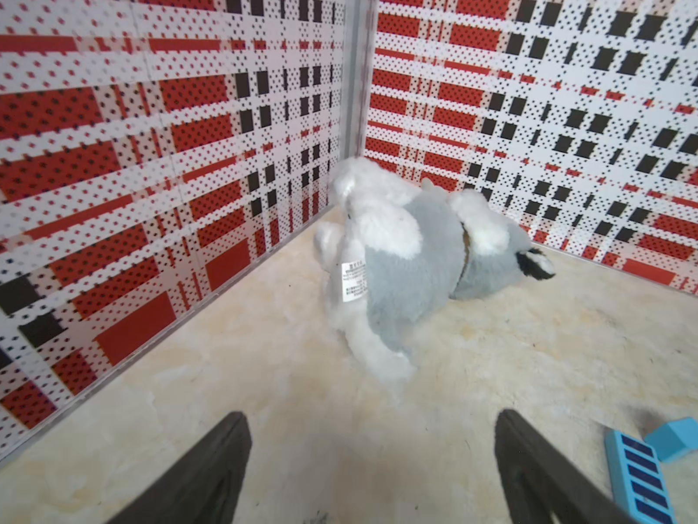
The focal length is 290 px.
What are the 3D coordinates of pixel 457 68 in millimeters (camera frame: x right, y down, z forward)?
(162, -270, 425)

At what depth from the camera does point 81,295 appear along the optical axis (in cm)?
25.3

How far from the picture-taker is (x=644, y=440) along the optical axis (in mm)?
226

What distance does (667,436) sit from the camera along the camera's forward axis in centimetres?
21.0

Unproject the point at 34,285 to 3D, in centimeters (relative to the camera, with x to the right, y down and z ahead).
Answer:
(-22.0, 1.5, 22.4)

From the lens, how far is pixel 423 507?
0.190 metres

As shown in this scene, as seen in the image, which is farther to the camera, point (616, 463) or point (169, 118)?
point (169, 118)

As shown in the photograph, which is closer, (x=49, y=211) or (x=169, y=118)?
(x=49, y=211)

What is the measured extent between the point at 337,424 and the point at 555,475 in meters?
0.185

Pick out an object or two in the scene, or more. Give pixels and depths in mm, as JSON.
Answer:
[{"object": "grey-and-white plush dog", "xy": [399, 262], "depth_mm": 223}]

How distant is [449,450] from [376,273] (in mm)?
135

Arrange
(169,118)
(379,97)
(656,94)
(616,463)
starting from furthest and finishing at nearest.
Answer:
(379,97)
(656,94)
(169,118)
(616,463)

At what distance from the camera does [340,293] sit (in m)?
0.206

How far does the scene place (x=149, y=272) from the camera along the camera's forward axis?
0.980 feet

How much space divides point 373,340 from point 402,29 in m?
0.443

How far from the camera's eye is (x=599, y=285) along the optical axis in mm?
382

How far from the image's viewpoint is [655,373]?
27.9cm

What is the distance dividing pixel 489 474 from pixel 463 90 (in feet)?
1.500
